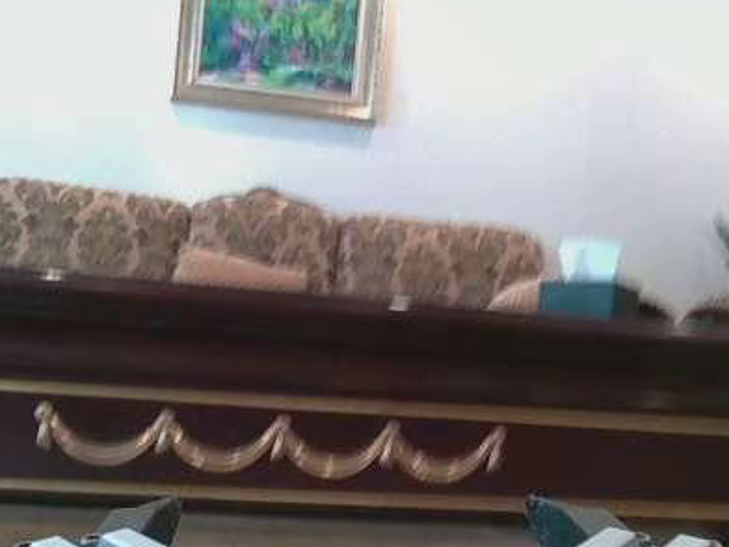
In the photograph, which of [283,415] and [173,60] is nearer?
[283,415]

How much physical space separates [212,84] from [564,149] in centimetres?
144.9

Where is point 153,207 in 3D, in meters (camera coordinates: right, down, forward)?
(-0.734, -0.227, 2.522)

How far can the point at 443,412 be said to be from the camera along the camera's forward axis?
2.347ft

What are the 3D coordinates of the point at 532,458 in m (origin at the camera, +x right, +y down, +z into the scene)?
(0.170, 0.188, 0.734)

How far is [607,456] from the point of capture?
75.0 centimetres

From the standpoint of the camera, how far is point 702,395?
2.527 feet

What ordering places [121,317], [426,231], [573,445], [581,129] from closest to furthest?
[121,317] → [573,445] → [426,231] → [581,129]

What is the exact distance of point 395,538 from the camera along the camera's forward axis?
1.727 metres

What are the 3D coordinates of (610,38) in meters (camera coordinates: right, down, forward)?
(1.027, -0.978, 3.210)

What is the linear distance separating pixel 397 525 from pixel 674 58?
2.432 m

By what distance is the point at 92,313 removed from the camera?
2.107 feet

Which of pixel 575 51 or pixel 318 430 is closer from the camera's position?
pixel 318 430

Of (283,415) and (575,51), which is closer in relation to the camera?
(283,415)

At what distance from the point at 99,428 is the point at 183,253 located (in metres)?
1.857

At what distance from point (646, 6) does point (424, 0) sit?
96.7cm

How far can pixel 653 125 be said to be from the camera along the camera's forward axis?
320.6cm

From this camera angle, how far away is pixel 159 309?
2.129 feet

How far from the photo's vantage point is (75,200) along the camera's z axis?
2450 mm

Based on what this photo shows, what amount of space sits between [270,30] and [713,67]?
6.222ft

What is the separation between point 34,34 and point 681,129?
2645mm

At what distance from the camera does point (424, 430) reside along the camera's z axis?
0.712 meters

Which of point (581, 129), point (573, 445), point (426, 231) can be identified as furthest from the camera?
point (581, 129)
